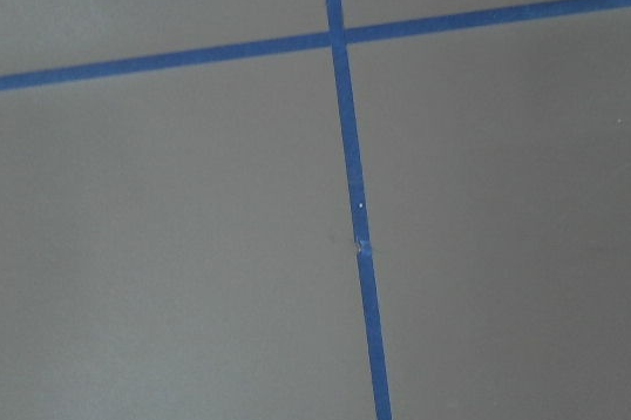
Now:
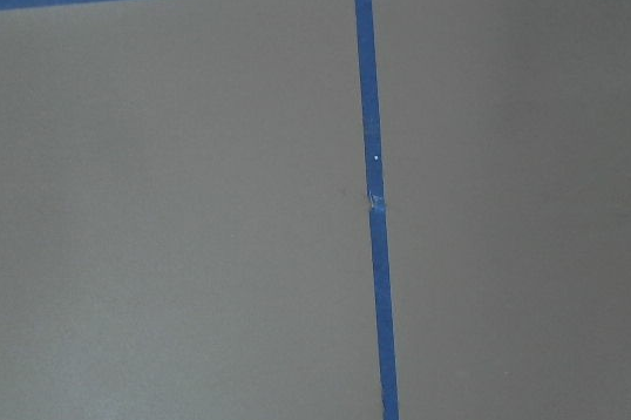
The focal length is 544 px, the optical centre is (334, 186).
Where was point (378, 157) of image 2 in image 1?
[362, 205]
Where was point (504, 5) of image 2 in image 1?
[471, 61]
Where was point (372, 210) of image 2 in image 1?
[359, 254]
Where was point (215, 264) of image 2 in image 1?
[216, 310]
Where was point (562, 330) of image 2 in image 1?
[545, 361]
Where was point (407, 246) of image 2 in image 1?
[394, 287]
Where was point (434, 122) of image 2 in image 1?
[412, 171]
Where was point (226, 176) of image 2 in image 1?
[224, 228]
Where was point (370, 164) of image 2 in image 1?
[355, 212]
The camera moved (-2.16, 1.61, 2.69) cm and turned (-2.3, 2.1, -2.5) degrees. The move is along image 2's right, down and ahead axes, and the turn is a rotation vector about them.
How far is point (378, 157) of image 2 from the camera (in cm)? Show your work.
Match in image 1: (362, 205)
Lens distortion: small
Corrected for the turn = (362, 205) rotated by (2.3, -2.1, 2.5) degrees = (342, 184)
Shift in x = 342 - 378 = -36 px
Pixels from centre = 342 - 334 = 8 px
Depth = (focal length * move right - pixels from centre * move ahead) / shift = (544 * (-2.16) - 8 * 2.69) / (-36) = (-1175.04 - 21.52) / (-36) = -1196.56 / (-36) = 33.2 cm
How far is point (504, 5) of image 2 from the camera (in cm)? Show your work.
Match in image 1: (471, 61)
Lens distortion: small
Corrected for the turn = (471, 61) rotated by (2.3, -2.1, 2.5) degrees = (457, 45)
Shift in x = 457 - 504 = -47 px
Pixels from centre = 457 - 334 = 123 px
Depth = (focal length * move right - pixels from centre * move ahead) / shift = (544 * (-2.16) - 123 * 2.69) / (-47) = (-1175.04 - 330.87) / (-47) = -1505.91 / (-47) = 32.0 cm
